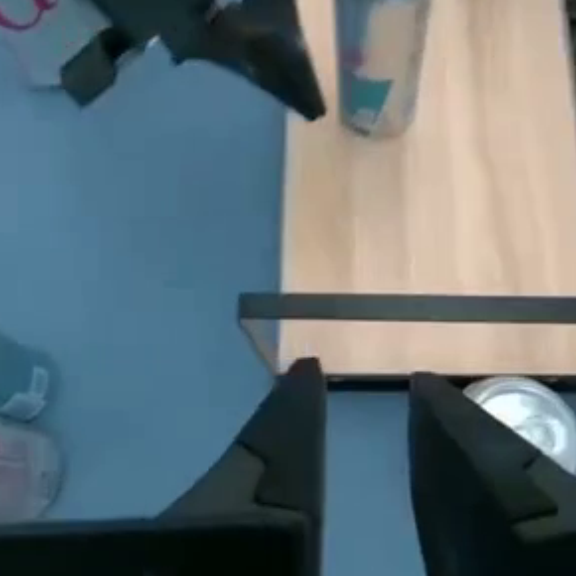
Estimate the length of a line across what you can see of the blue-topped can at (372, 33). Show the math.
True size ≈ 4.9 cm
Edges: (336, 33), (426, 33)
Size in pixels = 426 - 336 = 90 px
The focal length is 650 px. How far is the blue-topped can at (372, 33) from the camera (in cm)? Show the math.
Depth = focal length × true size / size in pixels = 650 × 4.9 / 90 = 35.4 cm
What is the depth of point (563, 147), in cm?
42.4
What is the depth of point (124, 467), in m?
0.411
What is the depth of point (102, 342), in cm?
44.5
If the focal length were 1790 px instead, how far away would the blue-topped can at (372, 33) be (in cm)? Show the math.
Depth = focal length × true size / size in pixels = 1790 × 4.9 / 90 = 97.5 cm
